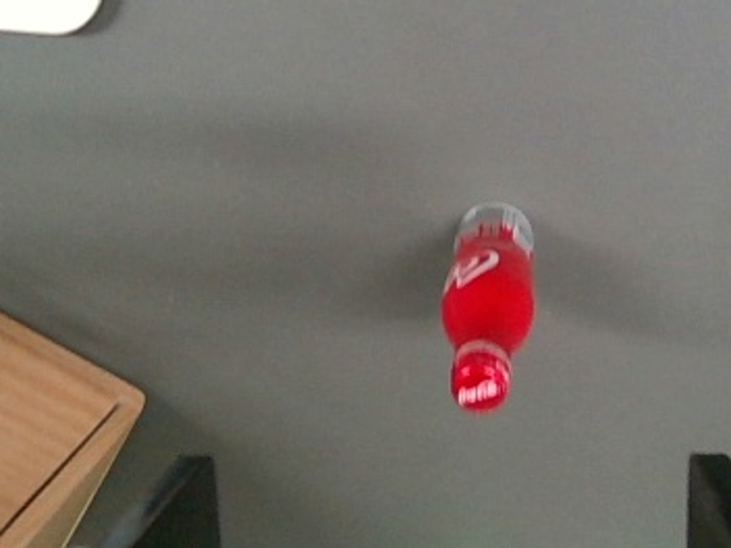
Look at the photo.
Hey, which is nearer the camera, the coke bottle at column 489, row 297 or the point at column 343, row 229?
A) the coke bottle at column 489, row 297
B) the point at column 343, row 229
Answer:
A)
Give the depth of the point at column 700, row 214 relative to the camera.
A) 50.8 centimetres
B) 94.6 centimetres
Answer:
A)
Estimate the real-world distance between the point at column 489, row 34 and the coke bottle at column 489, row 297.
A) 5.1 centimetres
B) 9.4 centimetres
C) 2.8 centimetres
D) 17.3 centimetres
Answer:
D)
